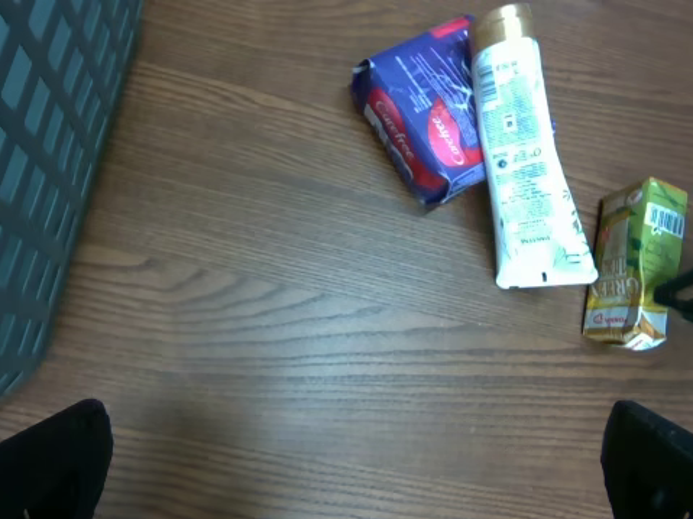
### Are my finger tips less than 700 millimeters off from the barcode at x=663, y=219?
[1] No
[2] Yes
[2] Yes

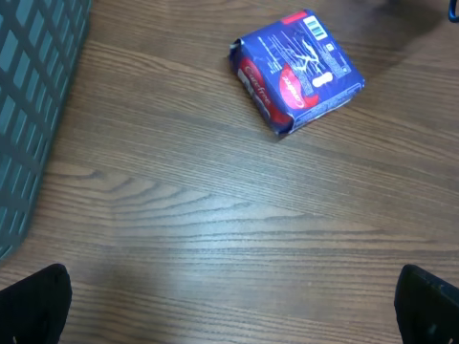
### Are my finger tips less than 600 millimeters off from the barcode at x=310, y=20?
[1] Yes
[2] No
[1] Yes

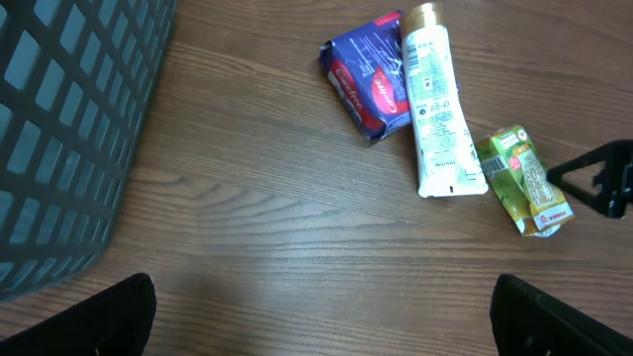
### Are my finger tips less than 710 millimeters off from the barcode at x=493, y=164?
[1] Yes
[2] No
[1] Yes

